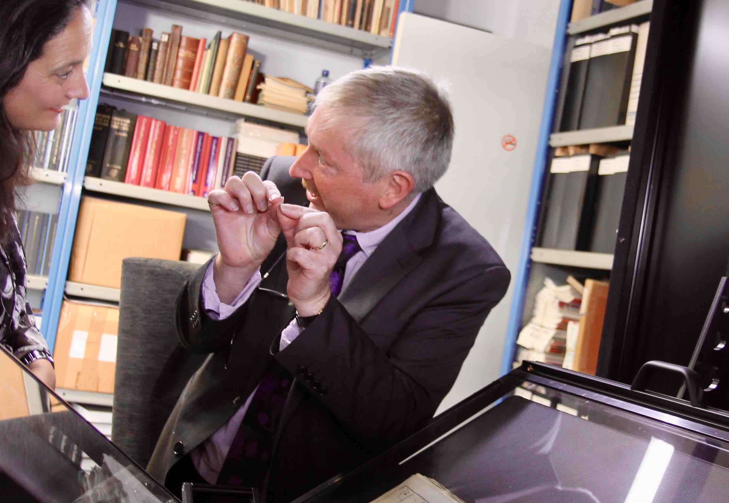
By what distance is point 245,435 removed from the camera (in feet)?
4.86

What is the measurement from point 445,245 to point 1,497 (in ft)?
4.18

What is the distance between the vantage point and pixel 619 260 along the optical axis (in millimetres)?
1567

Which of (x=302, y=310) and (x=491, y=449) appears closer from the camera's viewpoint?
(x=491, y=449)

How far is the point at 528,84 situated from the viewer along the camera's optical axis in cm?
343

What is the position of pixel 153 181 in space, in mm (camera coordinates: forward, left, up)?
(3564, 861, 286)

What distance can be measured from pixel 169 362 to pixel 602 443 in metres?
1.09

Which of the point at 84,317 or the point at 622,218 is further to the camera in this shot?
the point at 84,317

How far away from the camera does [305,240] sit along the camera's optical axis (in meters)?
1.12

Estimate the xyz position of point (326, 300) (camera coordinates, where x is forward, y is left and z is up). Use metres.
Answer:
(1.21, 0.05, -0.07)

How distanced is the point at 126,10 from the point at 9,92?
8.89ft

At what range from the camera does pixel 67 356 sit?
3388 millimetres

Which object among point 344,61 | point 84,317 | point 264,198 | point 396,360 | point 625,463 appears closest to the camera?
point 625,463

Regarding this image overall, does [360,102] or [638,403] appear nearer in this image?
[638,403]

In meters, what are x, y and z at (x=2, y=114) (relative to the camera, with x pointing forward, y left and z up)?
(1.23, 0.50, 0.19)

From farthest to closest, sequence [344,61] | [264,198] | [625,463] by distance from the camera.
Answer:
[344,61]
[264,198]
[625,463]

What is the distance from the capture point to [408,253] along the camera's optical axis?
1571 mm

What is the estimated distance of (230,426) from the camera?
1.49 meters

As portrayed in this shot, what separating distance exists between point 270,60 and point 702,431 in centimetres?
352

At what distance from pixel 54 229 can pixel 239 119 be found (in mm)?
907

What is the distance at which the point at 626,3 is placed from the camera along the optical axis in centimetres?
289

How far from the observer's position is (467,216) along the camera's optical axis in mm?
3382

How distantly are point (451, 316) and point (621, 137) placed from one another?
5.04 ft
